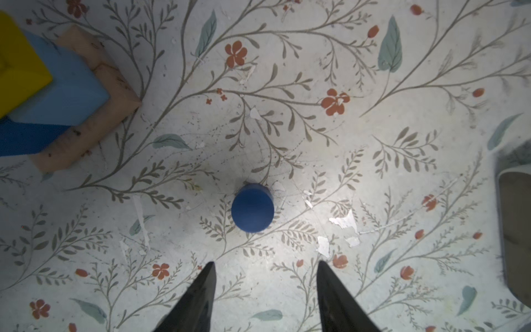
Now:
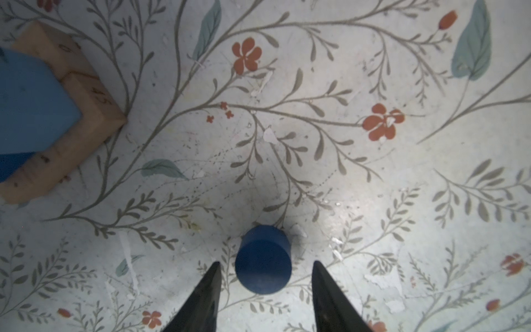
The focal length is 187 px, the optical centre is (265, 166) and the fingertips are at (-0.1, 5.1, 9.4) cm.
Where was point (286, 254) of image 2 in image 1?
[270, 199]
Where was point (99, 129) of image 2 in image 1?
[122, 109]
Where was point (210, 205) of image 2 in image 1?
[210, 169]
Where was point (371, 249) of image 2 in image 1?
[333, 197]
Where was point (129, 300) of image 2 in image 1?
[141, 255]
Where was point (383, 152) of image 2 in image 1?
[336, 123]
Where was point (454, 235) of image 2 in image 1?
[389, 183]
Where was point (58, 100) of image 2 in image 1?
[94, 84]
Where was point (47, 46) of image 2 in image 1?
[83, 44]
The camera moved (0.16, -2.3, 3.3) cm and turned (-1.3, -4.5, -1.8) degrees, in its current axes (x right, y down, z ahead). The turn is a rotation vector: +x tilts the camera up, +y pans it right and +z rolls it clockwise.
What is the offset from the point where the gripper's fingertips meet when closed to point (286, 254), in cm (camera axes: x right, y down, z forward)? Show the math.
Same point in image 1: (270, 199)
Lens distortion: small
Without the rotation = (270, 199) rotated by (1.3, 4.5, 1.8) degrees = (284, 195)
Parallax in y = 195 - 254 = -59 px
Pixels from centre = 195 - 166 = 29 px
Depth = (focal length * move down - pixels from centre * move ahead) / parallax = (187 * (-2.3) - 29 * 3.3) / (-59) = (-430.1 - 95.7) / (-59) = -525.8 / (-59) = 8.9 cm
Right of the camera ~ 1.0 cm
Down from the camera ~ 3.9 cm
From the fingertips = (right, down, depth) - fingertips = (1.0, 3.9, 8.9) - (-0.1, 5.1, 9.4) = (1.1, -1.2, -0.5) cm
Would closing now pinch that exact spot? maybe
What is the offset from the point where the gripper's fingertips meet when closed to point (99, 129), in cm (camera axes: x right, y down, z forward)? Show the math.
Same point in image 1: (122, 109)
Lens distortion: small
Without the rotation = (122, 109) rotated by (1.3, 4.5, 1.8) degrees = (145, 103)
Parallax in x = 145 - 99 = 46 px
Pixels from centre = 145 - 265 = -120 px
Depth = (focal length * move right - pixels from centre * move ahead) / parallax = (187 * 0.16 - (-120) * 3.3) / 46 = (29.92 - (-396)) / 46 = 425.92 / 46 = 9.3 cm
Right of the camera ~ -8.3 cm
Down from the camera ~ -1.7 cm
From the fingertips = (right, down, depth) - fingertips = (-8.3, -1.7, 9.3) - (-0.1, 5.1, 9.4) = (-8.2, -6.8, -0.1) cm
Would closing now pinch that exact spot? no
